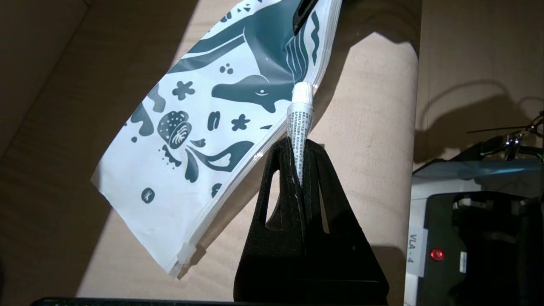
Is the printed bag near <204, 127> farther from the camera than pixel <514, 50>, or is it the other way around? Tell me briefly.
Farther: pixel <514, 50>

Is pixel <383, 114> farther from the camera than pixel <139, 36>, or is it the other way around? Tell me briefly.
Farther: pixel <139, 36>

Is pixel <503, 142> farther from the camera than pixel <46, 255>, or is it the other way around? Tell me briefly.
Farther: pixel <503, 142>

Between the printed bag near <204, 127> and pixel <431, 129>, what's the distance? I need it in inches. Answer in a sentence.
The distance is about 35.7 inches.

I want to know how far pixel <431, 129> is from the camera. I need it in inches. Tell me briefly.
Estimated at 35.4 inches.

